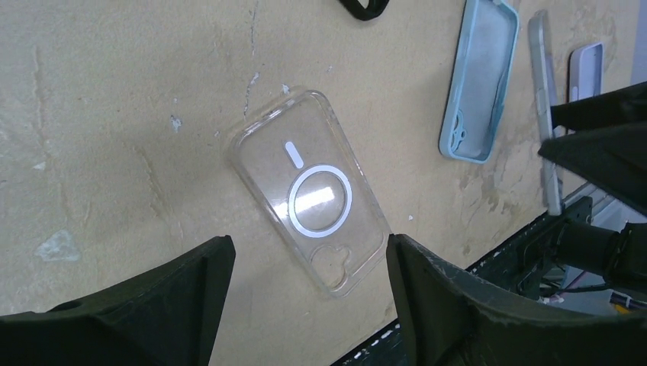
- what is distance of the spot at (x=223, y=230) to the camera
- 20.7cm.
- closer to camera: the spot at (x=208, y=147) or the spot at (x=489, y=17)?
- The spot at (x=208, y=147).
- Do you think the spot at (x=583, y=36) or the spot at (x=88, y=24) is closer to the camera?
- The spot at (x=88, y=24).
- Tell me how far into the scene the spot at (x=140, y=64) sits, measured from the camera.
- 16.7cm.
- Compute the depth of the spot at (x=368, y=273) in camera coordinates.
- 28.6cm.
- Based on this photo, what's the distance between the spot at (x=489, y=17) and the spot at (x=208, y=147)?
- 28.6cm.
